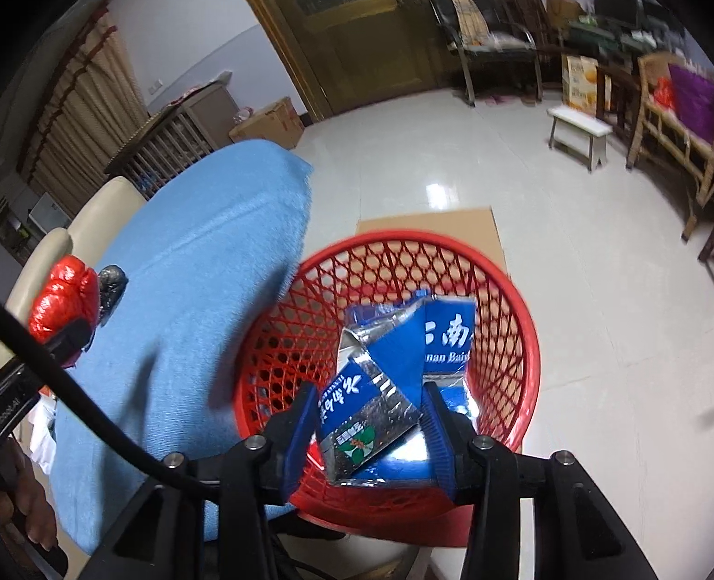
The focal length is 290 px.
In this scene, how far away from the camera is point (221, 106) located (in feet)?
5.93

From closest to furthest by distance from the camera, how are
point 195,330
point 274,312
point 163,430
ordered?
1. point 163,430
2. point 195,330
3. point 274,312

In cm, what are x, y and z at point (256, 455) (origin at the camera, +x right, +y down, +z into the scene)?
(-2.8, 4.5, 6.6)

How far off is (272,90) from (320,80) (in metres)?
0.42

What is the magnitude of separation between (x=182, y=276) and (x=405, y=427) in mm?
288

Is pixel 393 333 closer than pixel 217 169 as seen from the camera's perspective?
Yes

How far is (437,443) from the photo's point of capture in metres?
0.08

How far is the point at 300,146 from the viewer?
2.02 m

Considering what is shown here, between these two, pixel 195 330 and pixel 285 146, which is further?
pixel 285 146

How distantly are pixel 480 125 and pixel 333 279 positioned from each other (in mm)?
1644

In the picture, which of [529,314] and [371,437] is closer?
[371,437]

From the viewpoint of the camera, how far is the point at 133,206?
84.4 cm

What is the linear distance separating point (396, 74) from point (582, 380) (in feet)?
8.13

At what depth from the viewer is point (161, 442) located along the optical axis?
0.526 feet

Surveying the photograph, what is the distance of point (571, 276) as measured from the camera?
2.311 feet

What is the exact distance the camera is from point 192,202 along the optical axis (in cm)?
42.1

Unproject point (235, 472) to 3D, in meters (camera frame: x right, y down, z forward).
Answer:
(-0.032, 0.047, 0.058)

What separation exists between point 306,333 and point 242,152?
0.40 meters

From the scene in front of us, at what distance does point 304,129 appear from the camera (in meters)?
2.25

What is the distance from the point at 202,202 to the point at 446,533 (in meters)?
0.53

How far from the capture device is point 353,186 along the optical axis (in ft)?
4.50

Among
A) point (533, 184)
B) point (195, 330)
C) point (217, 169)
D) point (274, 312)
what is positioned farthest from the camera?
point (533, 184)

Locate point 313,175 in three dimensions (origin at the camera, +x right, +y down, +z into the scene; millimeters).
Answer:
(-259, -693, 1604)
